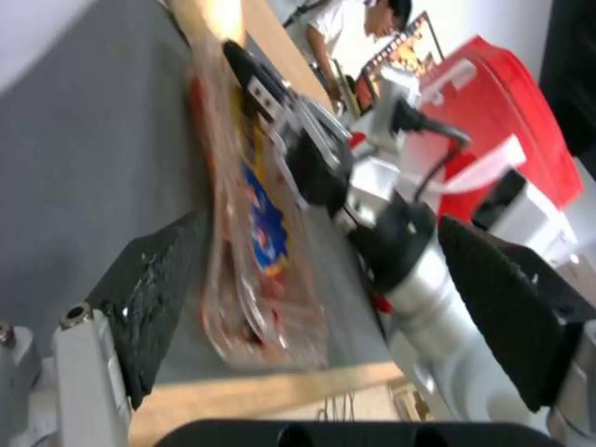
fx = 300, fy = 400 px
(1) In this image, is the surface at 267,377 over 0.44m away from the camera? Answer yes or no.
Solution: No.
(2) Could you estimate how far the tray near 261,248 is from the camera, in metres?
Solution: 0.200m.
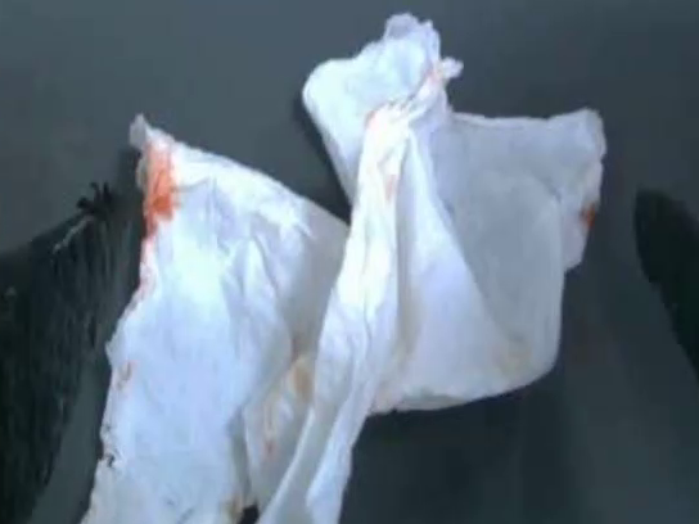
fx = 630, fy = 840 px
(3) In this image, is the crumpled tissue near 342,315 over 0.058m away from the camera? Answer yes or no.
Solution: Yes.
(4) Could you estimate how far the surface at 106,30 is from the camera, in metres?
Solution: 0.174m.
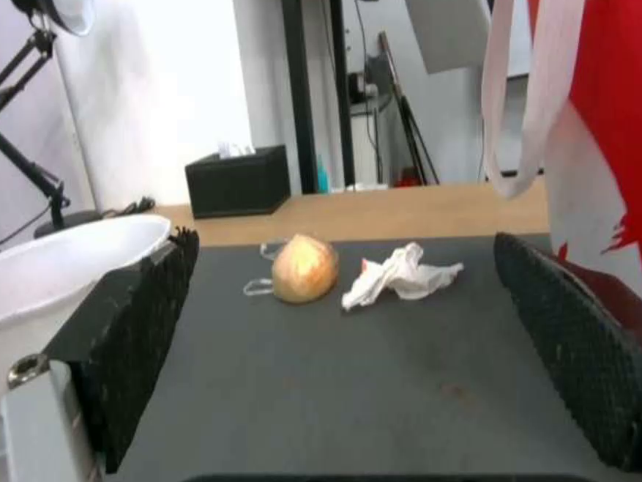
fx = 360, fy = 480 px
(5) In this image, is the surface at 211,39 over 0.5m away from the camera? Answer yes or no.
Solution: Yes.
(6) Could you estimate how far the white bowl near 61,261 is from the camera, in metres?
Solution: 0.465m.
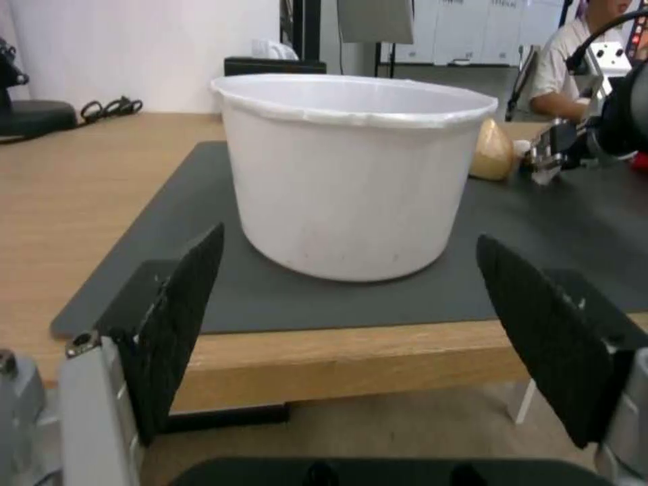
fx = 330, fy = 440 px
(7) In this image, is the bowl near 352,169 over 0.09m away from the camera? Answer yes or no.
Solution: Yes.
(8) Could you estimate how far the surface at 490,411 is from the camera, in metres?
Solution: 1.203m.
